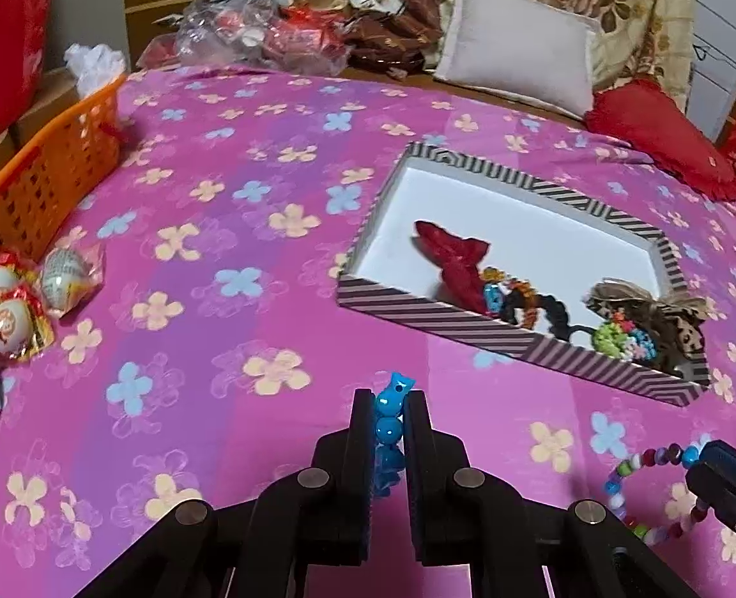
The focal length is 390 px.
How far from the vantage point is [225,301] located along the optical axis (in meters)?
0.297

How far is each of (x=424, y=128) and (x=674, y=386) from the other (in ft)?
1.520

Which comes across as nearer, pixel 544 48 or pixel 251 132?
pixel 251 132

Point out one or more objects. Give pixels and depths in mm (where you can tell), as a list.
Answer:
- red cushion [660,135]: 630 mm
- striped box [391,301]: 280 mm
- blue bead bracelet [390,432]
- white pillow [519,46]: 758 mm
- orange basket [40,174]

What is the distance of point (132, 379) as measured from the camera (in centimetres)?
24.4

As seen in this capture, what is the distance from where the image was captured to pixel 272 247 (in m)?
0.340

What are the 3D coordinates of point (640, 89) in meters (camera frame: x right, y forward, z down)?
(0.696, 0.732, -0.554)

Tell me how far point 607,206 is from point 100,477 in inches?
21.22

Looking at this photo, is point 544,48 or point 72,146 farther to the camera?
point 544,48

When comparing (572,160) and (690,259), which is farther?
(572,160)

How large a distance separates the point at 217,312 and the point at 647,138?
0.871m

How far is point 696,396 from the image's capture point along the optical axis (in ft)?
0.800

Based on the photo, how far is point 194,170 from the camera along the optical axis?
1.365ft

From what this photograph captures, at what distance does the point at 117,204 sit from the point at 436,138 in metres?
0.419

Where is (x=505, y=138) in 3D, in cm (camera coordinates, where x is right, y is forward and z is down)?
(20.4, 53.1, -24.1)

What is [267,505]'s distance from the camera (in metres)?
0.070

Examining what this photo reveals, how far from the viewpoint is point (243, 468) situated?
0.707 feet

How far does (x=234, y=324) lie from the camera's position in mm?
283
